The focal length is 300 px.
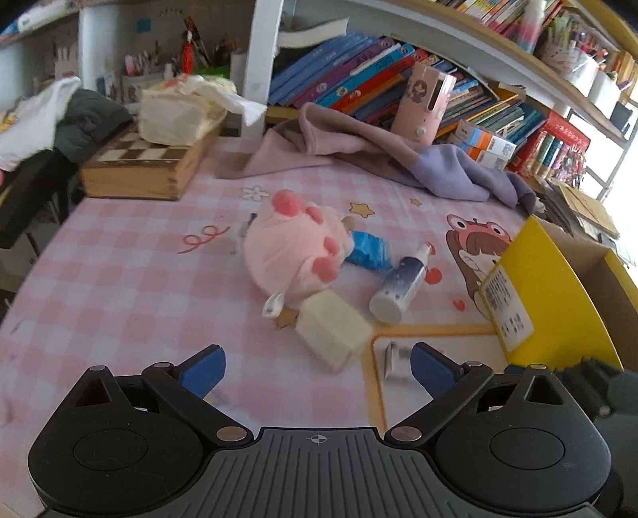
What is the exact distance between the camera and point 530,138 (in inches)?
21.70

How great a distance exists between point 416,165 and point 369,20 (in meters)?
0.426

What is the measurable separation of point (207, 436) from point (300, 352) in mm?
179

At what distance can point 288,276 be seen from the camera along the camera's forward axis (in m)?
0.223

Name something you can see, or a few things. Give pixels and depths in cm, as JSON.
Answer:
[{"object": "pink case", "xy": [422, 104], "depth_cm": 44.5}, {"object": "yellow-faced cardboard box", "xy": [558, 287], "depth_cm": 21.0}, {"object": "wooden chessboard box", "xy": [140, 167], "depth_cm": 29.2}, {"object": "cream block", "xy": [332, 332], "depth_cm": 20.9}, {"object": "small white box", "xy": [394, 360], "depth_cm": 22.9}, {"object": "blue packet", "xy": [369, 249], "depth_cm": 30.7}]

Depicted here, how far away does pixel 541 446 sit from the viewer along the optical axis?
4.5 cm

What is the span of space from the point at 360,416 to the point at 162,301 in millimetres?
192

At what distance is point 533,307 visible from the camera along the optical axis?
0.241m

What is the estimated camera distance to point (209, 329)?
23.0cm

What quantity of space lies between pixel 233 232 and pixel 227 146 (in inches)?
8.68

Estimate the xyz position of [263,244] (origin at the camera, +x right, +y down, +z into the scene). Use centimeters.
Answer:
(-4.4, -2.4, 22.6)

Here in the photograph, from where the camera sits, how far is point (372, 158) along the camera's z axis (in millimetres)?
461

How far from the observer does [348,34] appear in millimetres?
422

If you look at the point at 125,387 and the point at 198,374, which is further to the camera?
the point at 198,374

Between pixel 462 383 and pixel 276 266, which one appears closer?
pixel 462 383

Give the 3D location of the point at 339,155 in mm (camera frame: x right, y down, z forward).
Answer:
(32, -201, 475)

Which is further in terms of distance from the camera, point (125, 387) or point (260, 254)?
point (260, 254)

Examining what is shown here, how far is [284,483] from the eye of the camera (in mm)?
46
